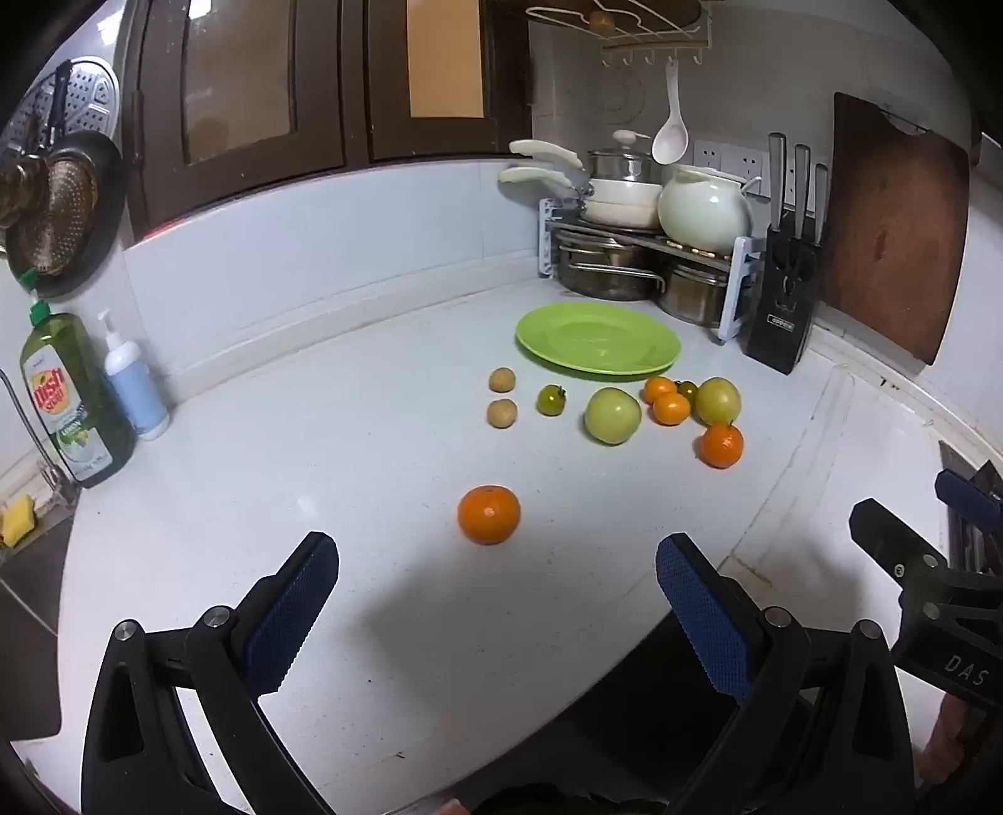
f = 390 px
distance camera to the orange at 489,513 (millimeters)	246
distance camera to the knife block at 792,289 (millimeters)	389
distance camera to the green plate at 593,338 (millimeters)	510
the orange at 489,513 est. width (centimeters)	4.2
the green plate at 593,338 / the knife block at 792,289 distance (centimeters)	30.3
